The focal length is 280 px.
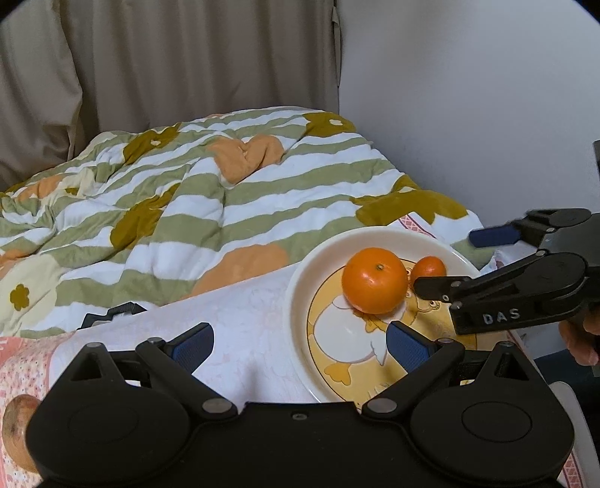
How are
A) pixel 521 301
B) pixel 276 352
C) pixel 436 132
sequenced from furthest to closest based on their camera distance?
pixel 436 132
pixel 276 352
pixel 521 301

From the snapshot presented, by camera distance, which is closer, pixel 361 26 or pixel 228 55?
pixel 361 26

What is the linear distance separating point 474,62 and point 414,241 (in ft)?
2.041

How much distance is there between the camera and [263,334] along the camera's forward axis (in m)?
0.236

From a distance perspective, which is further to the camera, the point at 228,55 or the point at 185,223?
the point at 228,55

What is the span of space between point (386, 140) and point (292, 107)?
17.34 inches

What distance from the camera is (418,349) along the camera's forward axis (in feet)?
0.352

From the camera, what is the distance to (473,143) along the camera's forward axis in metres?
0.606

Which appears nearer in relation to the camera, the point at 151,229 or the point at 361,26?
the point at 151,229

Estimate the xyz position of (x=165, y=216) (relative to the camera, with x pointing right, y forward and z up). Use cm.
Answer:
(-28.0, 53.2, 9.3)

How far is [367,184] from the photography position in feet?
2.242

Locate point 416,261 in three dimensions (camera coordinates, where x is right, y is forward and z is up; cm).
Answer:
(12.2, 27.8, 0.1)

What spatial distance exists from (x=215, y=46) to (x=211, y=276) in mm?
1016

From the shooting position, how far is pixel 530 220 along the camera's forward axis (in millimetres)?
176

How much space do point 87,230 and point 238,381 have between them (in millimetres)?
628

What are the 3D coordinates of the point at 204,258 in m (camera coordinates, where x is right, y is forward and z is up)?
(-0.185, 0.518, 0.005)

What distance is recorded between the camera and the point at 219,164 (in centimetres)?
67.0

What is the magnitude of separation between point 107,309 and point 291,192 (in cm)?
48.8

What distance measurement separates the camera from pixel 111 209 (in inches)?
23.74

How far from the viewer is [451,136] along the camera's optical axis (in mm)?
668

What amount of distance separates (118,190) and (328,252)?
2.383 ft

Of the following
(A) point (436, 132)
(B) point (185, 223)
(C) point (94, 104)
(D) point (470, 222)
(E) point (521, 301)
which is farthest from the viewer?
(C) point (94, 104)

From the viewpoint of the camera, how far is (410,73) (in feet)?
2.280
